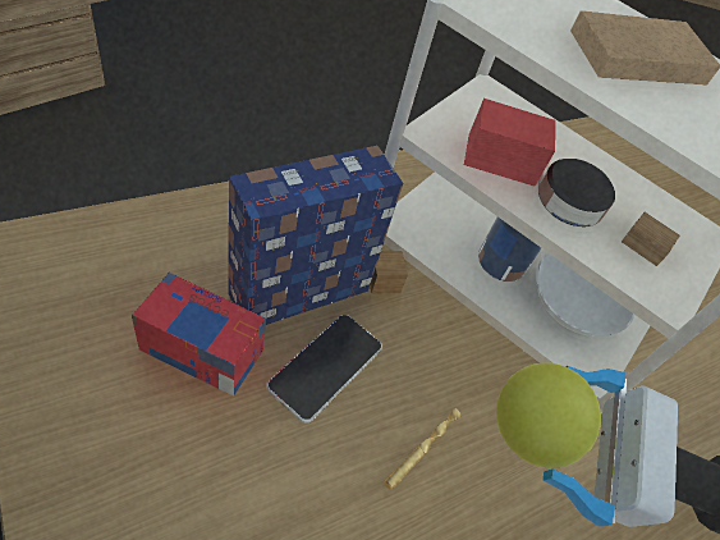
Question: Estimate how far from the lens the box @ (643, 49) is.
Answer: roughly 0.573 meters

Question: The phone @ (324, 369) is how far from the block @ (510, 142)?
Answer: roughly 0.346 meters

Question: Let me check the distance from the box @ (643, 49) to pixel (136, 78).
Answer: roughly 1.988 meters

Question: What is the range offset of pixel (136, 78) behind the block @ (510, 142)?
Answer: roughly 1.508 meters

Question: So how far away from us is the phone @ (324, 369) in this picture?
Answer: roughly 0.739 meters

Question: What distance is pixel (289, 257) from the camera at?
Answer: roughly 0.673 meters

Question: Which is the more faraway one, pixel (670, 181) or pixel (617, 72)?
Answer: pixel (670, 181)

